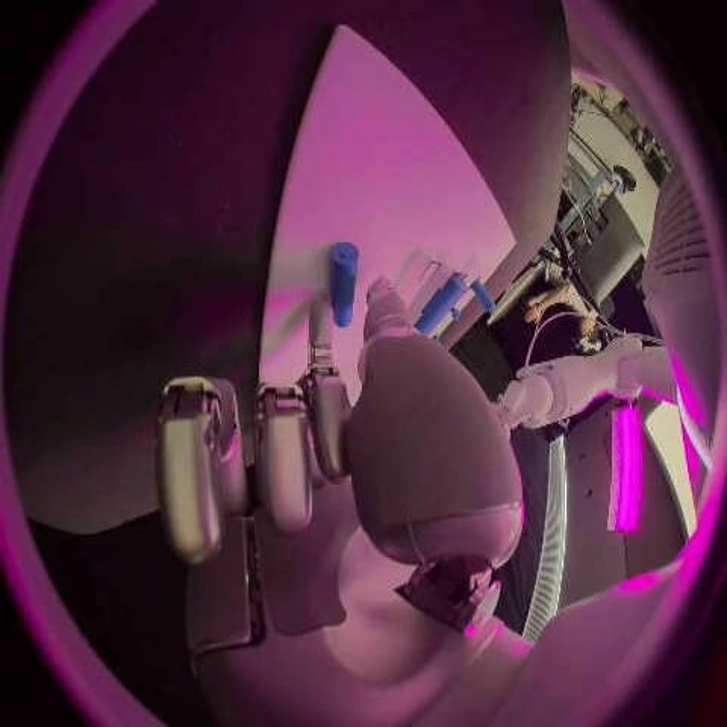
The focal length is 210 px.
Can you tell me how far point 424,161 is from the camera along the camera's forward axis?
86 millimetres

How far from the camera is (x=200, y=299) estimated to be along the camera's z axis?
0.262 feet

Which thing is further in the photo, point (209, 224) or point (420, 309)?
point (420, 309)

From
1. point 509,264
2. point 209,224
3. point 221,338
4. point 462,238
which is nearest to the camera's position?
point 209,224

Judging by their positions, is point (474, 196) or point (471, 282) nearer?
point (474, 196)

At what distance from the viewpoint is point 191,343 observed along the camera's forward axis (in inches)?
3.65

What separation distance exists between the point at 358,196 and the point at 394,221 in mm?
33

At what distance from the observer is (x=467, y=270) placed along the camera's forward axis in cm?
22.1

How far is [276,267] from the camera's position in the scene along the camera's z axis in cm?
9.1

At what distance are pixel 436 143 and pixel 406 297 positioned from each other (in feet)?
0.330

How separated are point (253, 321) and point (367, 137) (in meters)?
0.098

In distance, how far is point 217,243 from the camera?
0.068 metres

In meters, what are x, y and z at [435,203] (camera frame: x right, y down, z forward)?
(0.051, -0.084, 0.114)

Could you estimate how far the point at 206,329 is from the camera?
0.094 metres

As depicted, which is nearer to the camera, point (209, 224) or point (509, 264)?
point (209, 224)

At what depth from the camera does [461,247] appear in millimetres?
173

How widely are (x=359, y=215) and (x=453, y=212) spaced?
8.5cm

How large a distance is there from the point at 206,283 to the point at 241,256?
2.0 cm

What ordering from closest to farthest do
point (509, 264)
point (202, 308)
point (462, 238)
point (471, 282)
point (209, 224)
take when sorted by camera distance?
point (209, 224) < point (202, 308) < point (462, 238) < point (471, 282) < point (509, 264)

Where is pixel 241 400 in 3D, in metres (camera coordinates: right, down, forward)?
(-0.104, 0.027, 0.163)

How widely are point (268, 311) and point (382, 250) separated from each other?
3.01 inches

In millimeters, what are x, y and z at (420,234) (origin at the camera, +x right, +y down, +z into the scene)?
(44, -73, 130)

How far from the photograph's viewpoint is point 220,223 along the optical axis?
6.3cm
